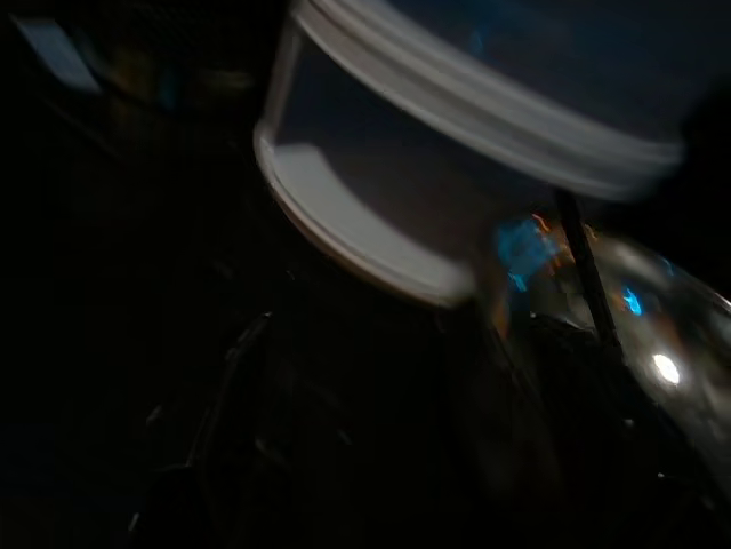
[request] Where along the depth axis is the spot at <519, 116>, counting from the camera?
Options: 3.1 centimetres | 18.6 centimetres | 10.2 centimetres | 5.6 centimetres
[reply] 18.6 centimetres
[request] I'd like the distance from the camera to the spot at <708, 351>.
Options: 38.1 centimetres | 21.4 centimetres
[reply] 21.4 centimetres
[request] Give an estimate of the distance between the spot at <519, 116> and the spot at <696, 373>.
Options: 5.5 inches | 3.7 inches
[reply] 5.5 inches
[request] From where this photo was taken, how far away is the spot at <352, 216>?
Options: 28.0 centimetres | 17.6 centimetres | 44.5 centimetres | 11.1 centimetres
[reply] 28.0 centimetres
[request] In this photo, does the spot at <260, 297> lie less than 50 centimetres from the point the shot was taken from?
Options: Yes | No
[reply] Yes
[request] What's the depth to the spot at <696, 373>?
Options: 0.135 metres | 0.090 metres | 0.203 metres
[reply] 0.203 metres
